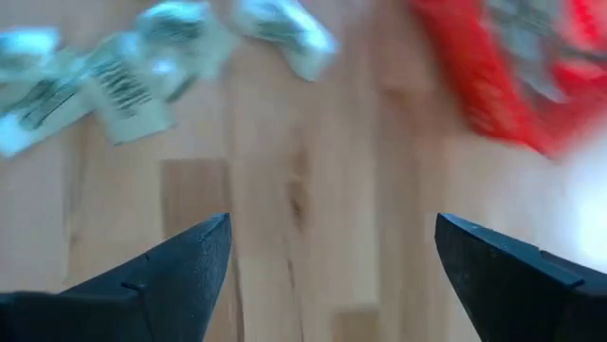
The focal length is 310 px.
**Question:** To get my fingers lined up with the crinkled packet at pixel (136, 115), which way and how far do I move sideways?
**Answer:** It comes to 10.9 centimetres left.

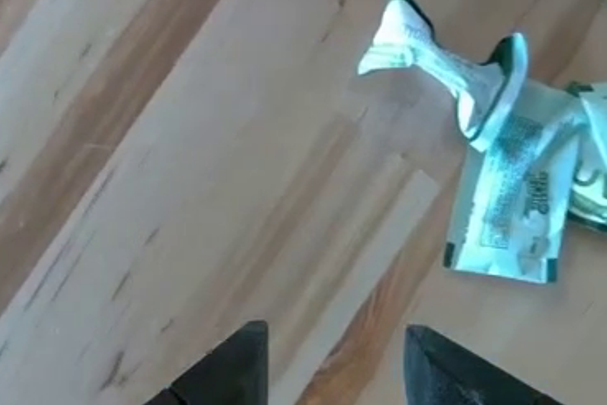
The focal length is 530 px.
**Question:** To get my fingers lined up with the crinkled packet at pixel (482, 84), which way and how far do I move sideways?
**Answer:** It comes to 4.3 centimetres right.

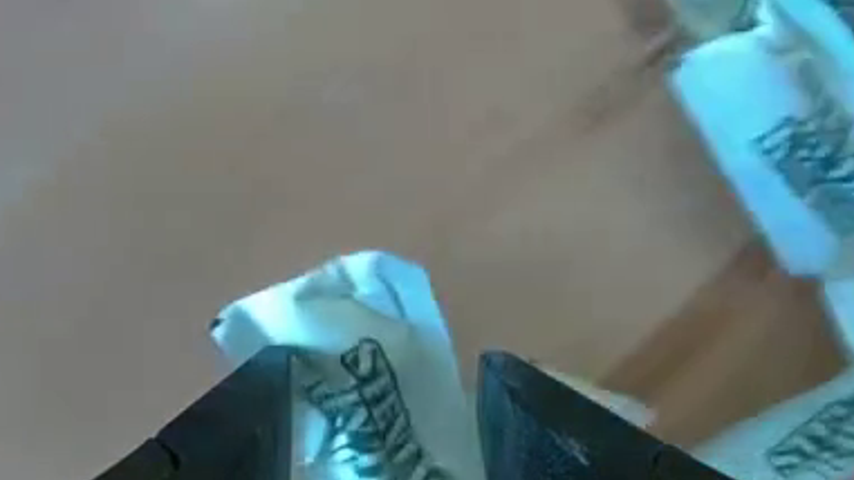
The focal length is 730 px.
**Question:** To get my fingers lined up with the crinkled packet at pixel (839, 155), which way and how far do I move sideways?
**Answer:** It comes to 7.3 centimetres right.

